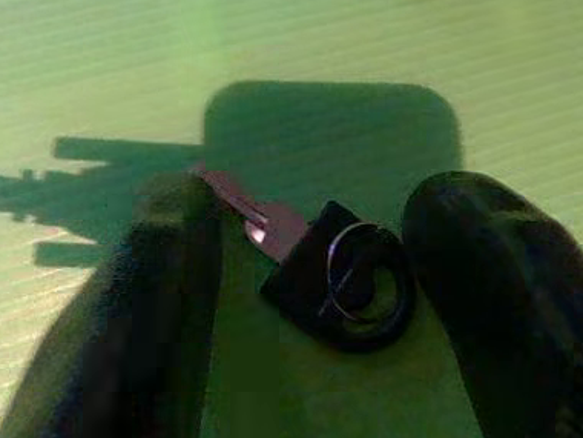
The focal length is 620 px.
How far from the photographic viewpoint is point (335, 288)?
0.101 metres

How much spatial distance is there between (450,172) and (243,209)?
3.7 centimetres

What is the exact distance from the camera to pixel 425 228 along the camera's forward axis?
0.338 ft

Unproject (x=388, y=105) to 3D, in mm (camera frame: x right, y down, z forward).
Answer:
(18, -21, 114)

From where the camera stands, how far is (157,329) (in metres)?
0.067

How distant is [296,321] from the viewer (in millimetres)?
101

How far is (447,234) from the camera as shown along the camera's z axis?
0.095 metres

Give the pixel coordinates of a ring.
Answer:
(335, 260)

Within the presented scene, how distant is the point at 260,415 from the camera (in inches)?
3.87

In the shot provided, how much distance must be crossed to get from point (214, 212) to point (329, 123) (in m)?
0.027

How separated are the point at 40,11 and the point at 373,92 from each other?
0.064 metres

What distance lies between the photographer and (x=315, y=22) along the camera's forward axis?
0.383 feet

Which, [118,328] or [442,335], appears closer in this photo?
[118,328]

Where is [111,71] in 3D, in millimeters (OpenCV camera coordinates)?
(-33, -27, 110)

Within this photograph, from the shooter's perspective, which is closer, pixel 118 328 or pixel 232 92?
pixel 118 328

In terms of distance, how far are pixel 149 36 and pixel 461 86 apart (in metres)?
0.059

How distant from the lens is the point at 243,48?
0.114m
